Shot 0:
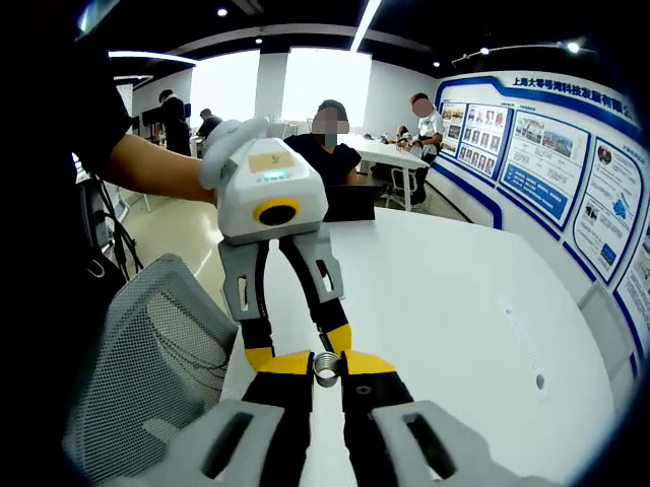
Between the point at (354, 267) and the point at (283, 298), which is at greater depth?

the point at (354, 267)

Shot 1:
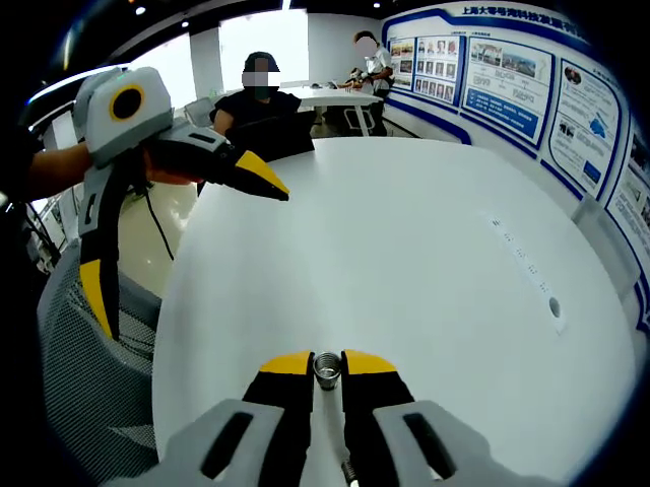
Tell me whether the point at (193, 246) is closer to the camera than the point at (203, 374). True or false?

false

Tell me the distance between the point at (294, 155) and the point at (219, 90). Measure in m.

roughly 4.26 meters

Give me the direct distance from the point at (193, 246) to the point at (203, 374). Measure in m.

roughly 0.21 meters

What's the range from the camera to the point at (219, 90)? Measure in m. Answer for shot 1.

roughly 2.91 meters

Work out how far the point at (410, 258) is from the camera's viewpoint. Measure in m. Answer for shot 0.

roughly 0.52 meters

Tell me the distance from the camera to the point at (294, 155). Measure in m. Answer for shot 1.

roughly 0.53 meters

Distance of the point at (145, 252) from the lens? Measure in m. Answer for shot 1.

roughly 1.38 meters

